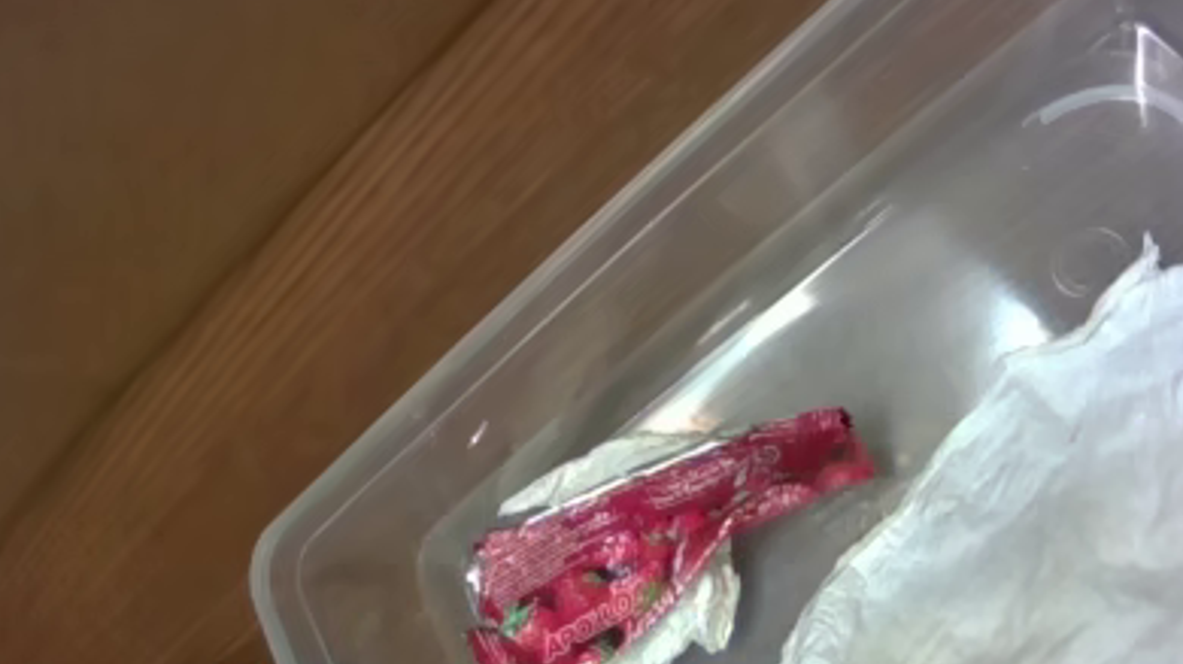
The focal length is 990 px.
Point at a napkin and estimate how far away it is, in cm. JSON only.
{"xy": [1102, 538], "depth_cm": 26.7}
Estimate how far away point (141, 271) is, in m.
0.45
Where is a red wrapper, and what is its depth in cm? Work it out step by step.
Position in the image: (647, 538)
Edges: (474, 647), (835, 407)
Size in the image = sqrt((835 - 474)**2 + (647 - 407)**2) = 433 px
Actual size ~ 13.5 cm
Depth = focal length * actual size / size in the image = 990 * 13.5 / 433 = 30.9 cm
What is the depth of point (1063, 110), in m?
0.29
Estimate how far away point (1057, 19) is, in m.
0.29
